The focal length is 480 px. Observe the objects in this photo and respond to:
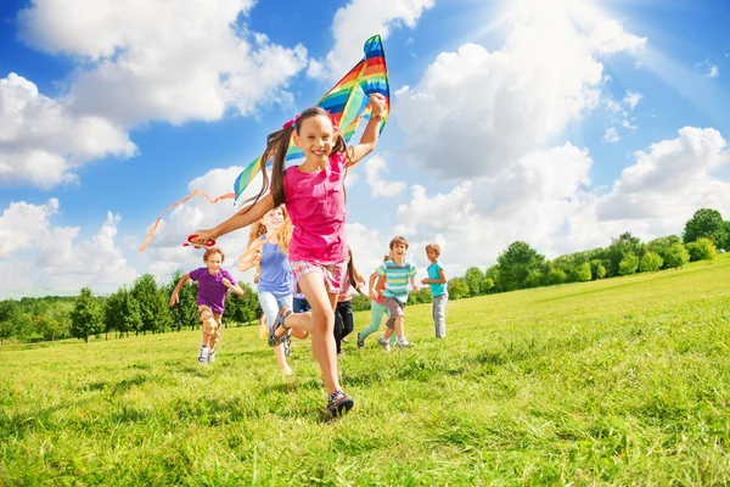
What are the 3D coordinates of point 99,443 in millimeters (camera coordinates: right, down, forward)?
(-1987, 1496, 3619)

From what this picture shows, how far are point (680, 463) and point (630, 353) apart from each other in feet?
10.6

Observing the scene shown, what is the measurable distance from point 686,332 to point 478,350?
9.14ft

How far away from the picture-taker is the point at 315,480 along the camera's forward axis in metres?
2.67

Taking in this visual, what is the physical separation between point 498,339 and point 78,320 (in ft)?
203

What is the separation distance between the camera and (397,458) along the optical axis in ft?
9.86

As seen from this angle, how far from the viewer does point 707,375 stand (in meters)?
4.02

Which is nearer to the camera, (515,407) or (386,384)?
(515,407)

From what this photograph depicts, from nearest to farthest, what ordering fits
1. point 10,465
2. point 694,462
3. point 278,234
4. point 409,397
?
1. point 694,462
2. point 10,465
3. point 409,397
4. point 278,234

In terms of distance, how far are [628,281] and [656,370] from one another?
202 feet

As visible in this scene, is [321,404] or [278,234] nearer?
[321,404]

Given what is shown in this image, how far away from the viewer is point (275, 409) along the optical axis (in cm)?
438

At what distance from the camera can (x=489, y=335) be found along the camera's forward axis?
34.6 ft

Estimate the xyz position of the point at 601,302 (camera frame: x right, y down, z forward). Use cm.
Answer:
(1278, 319, 2614)

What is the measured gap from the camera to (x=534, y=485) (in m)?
2.46

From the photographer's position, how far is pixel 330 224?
4758 millimetres

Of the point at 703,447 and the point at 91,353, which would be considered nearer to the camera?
the point at 703,447

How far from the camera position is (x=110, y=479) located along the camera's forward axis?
298 cm

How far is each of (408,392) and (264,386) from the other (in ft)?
6.34

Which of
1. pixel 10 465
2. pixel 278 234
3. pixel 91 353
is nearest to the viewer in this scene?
pixel 10 465

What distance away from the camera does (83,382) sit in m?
8.02

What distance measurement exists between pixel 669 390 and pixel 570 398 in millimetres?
747

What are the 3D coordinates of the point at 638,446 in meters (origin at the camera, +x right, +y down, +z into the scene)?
(1.58, 1.18, 2.81)
